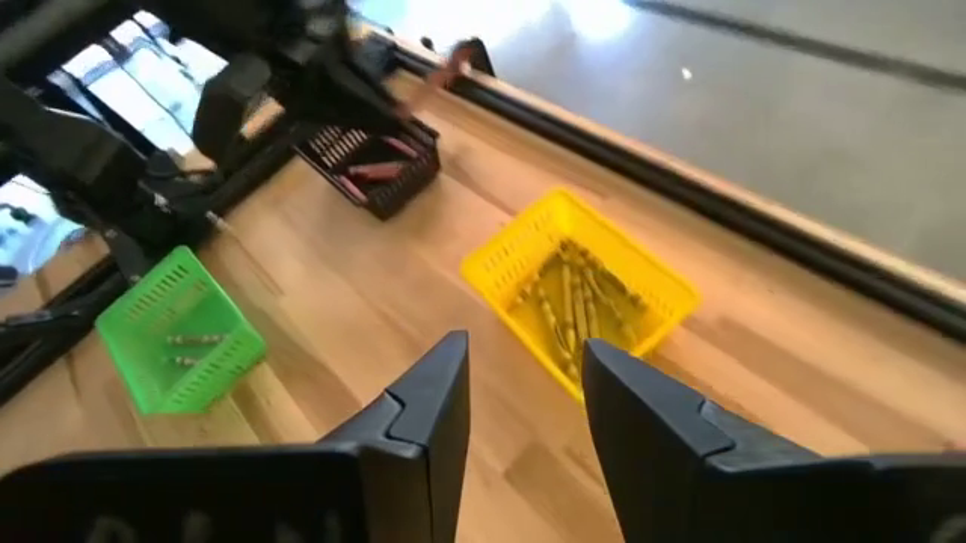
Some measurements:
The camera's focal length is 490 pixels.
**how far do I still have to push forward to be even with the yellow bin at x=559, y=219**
32.3 centimetres more.

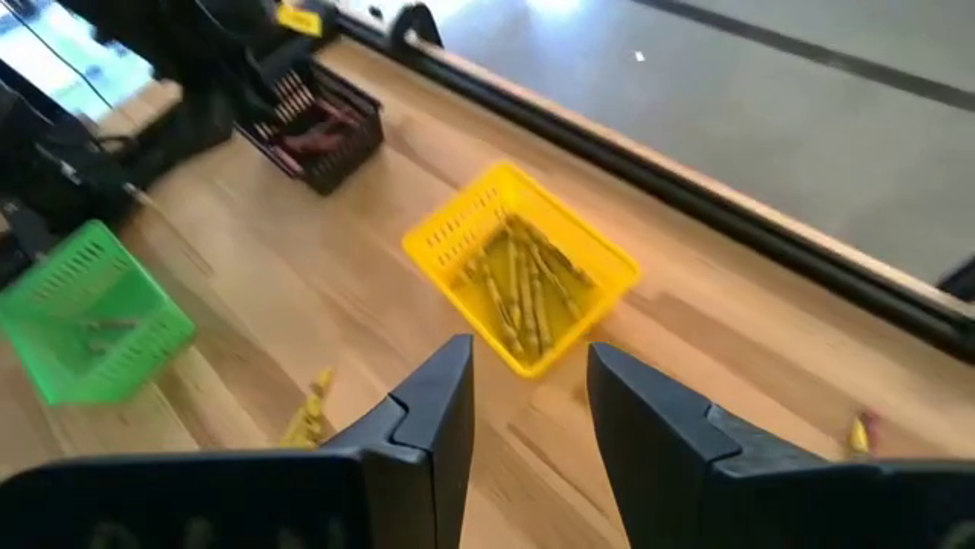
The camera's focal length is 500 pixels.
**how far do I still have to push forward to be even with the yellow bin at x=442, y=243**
29.8 centimetres more.

